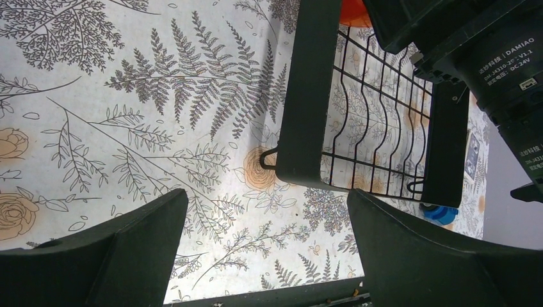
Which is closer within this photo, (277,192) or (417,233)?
(417,233)

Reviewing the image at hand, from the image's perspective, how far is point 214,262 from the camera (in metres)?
0.23

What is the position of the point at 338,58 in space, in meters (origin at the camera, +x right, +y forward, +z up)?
(0.076, 0.316, 0.113)

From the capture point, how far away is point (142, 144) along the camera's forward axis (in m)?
0.19

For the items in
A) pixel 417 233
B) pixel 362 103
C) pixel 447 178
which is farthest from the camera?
pixel 447 178

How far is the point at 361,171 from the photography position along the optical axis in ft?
1.13

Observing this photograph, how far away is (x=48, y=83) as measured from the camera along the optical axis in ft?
0.53

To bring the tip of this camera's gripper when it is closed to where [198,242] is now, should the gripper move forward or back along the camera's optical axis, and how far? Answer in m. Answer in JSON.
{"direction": "forward", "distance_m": 0.069}

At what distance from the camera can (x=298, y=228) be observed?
11.11 inches

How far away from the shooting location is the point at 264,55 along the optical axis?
0.836 ft

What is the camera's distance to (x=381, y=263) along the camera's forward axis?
10.4 cm

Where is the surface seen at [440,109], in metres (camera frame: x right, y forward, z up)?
(0.248, 0.403, 0.069)

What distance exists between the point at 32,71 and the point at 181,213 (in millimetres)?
123

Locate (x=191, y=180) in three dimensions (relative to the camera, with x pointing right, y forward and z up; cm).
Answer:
(-6.3, 21.5, -1.8)

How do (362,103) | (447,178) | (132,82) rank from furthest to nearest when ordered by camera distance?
(447,178) → (362,103) → (132,82)

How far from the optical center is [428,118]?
1.452 feet

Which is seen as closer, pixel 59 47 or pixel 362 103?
pixel 59 47

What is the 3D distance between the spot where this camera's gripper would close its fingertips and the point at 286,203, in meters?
0.13

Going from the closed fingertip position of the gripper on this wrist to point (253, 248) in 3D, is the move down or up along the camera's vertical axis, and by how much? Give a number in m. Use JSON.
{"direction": "down", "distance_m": 0.065}

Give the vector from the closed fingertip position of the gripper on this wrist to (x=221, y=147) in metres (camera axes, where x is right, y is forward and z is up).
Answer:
(-0.041, 0.080, 0.026)

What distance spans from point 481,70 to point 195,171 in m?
0.21

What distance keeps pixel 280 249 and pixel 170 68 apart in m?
0.19

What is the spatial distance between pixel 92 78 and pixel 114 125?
0.03 meters

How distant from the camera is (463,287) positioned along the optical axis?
0.199ft

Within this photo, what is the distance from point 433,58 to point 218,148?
0.17 m

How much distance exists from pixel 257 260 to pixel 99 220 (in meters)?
0.14

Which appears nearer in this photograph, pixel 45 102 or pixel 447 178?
pixel 45 102
